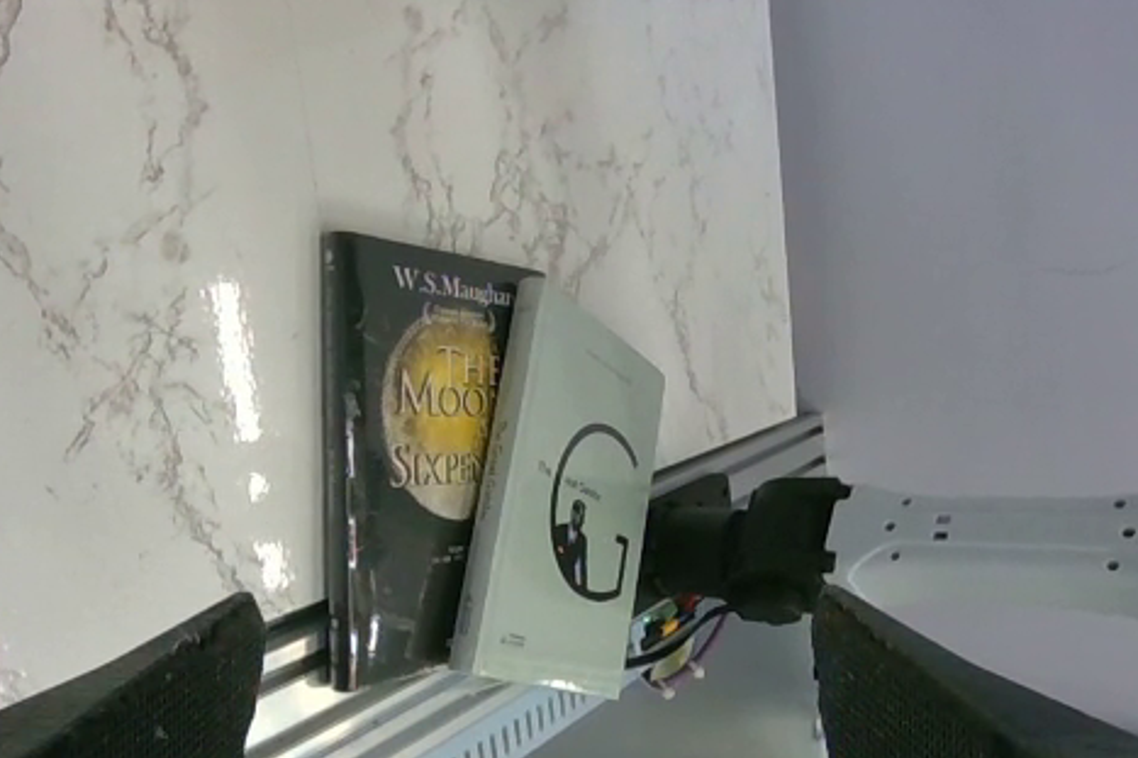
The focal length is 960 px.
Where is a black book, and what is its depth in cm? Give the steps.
Position in the image: (417, 318)
Edges: (340, 688), (430, 249)
Span in pixels = sqrt((430 - 340)^2 + (688 - 249)^2) = 448 px
Real span ≈ 22.1 cm
Distance = focal length * real span / span in pixels = 960 * 22.1 / 448 = 47.4 cm
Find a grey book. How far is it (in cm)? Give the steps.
Position in the image: (573, 427)
Edges: (535, 680), (591, 316)
Span in pixels = sqrt((591 - 535)^2 + (680 - 316)^2) = 368 px
Real span ≈ 21.2 cm
Distance = focal length * real span / span in pixels = 960 * 21.2 / 368 = 55.3 cm
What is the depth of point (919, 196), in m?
0.809
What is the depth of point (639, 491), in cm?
61.4
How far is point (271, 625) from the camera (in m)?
0.439
